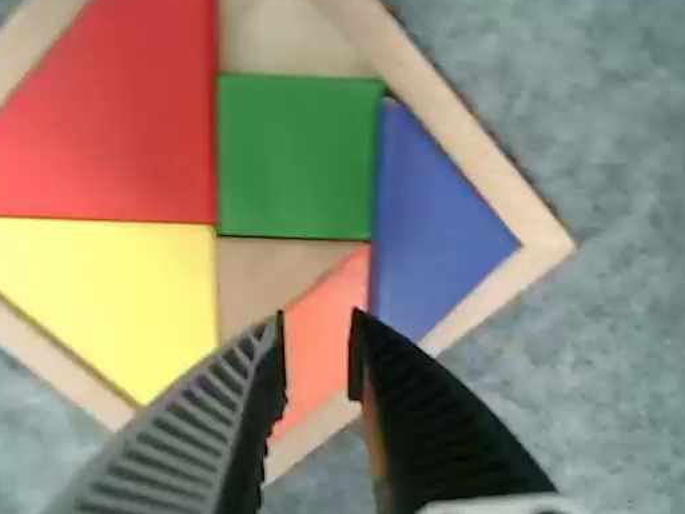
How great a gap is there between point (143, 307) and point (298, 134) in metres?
0.06

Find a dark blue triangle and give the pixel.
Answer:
(438, 227)

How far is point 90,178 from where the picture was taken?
13.3 cm

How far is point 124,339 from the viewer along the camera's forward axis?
15.1cm

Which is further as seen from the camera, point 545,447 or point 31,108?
point 545,447

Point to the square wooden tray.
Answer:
(530,250)

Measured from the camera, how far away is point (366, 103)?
0.418 feet

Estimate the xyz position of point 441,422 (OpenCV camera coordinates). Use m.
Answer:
(0.015, 0.026, 0.095)

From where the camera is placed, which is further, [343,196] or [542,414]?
[542,414]

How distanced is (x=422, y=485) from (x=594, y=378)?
0.10 m

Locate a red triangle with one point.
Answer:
(108, 102)

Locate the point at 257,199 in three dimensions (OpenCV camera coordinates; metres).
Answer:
(-0.019, -0.013, 0.135)

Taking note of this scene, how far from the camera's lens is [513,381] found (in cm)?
16.3

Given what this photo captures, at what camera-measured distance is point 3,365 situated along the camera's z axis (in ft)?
0.53

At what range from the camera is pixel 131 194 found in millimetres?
135

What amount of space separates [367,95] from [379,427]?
0.07 meters

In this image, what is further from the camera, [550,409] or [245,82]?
[550,409]

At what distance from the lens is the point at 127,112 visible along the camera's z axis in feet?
0.42

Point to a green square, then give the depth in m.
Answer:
(295,155), 0.132 m

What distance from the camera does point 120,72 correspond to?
0.408 feet

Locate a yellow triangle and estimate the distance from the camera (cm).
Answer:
(98, 289), 14.5 cm

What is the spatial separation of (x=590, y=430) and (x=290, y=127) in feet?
0.39
